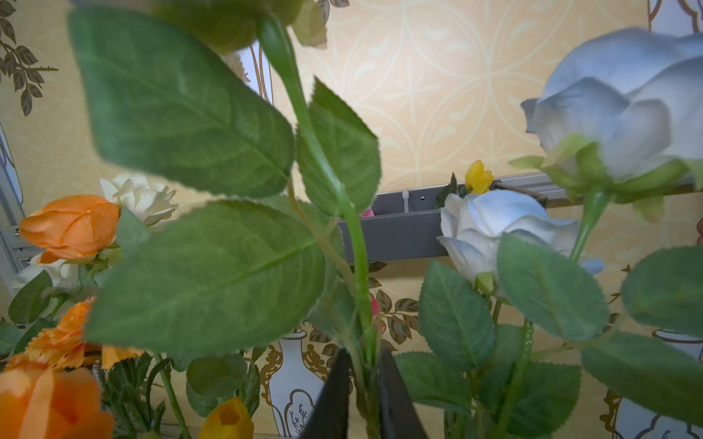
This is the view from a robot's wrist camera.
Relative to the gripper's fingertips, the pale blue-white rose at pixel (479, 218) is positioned 6.4 centimeters to the right, 2.9 centimeters up and 5.8 centimeters forward.
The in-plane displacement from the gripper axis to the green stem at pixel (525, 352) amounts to 8.5 centimeters to the right and 2.6 centimeters down.
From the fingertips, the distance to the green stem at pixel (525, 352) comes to 9.2 centimeters.
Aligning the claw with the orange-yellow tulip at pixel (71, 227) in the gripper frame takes 27.4 centimeters to the left and 2.1 centimeters down.
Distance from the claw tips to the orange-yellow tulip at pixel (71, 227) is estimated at 30.8 centimeters.
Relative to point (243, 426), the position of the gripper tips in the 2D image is higher.
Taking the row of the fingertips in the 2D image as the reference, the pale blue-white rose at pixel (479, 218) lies above it.
